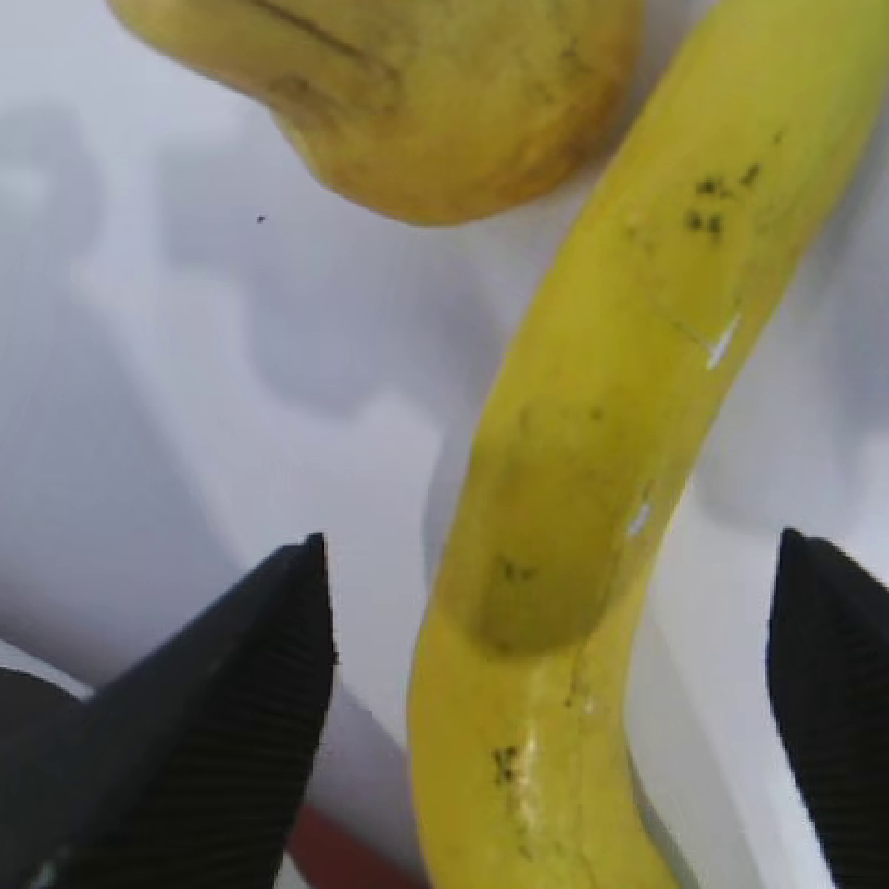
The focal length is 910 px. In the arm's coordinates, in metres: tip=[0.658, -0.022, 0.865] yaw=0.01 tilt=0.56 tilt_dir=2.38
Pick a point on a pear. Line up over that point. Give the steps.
Pear: at (404, 91)
Spot straight below the gripper: (590, 573)
Gap right in the picture ≈ -0.023 m
Gap up in the picture ≈ 0.071 m
Picture right, in the arm's axes = (cos(yaw), sin(yaw)) = (cos(0.01), sin(0.01)) = (1.000, 0.010)
Picture up, in the arm's axes = (-sin(yaw), cos(yaw)) = (-0.010, 1.000)
Move = gap right × picture right + gap up × picture up = -0.023 × (1.000, 0.010) + 0.071 × (-0.010, 1.000) = (-0.024, 0.071) m
Goal = tip + move = (0.658, -0.022) + (-0.024, 0.071) = (0.634, 0.049) m
Length of the move = √((-0.024)² + 0.071²) = 0.075 m
Lined up already (within 0.02 m)? 0.075 ≥ 0.02, so no
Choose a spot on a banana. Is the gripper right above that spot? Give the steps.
Banana: at (643, 425)
Spot straight below the gripper: (590, 573)
Gap right in the picture ≈ 0.007 m
Gap up in the picture ≈ 0.023 m
Picture right, in the arm's axes = (cos(yaw), sin(yaw)) = (cos(0.01), sin(0.01)) = (1.000, 0.010)
Picture up, in the arm's axes = (-sin(yaw), cos(yaw)) = (-0.010, 1.000)
Move = gap right × picture right + gap up × picture up = 0.007 × (1.000, 0.010) + 0.023 × (-0.010, 1.000) = (0.007, 0.023) m
Goal = tip + move = (0.658, -0.022) + (0.007, 0.023) = (0.665, 0.001) m
Length of the move = √(0.007² + 0.023²) = 0.024 m
Lined up (within 0.02 m)? 0.024 ≥ 0.02, so no
